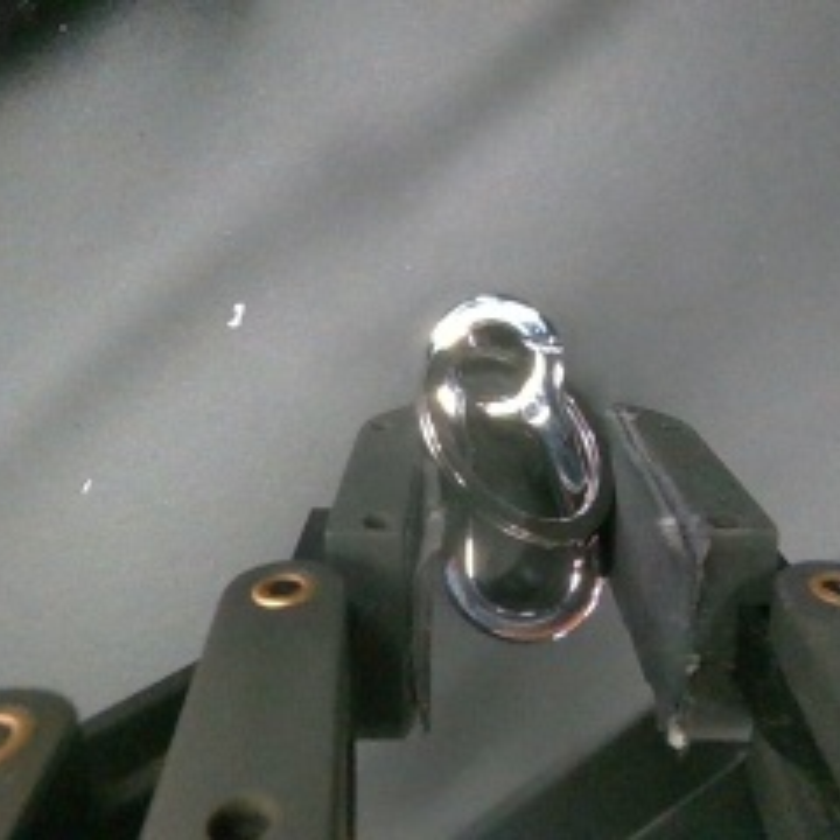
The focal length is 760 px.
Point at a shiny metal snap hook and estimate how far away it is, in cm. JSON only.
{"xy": [505, 428], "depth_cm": 9.1}
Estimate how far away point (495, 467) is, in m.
0.091
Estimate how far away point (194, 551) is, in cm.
11.2
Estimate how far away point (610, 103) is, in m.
0.107
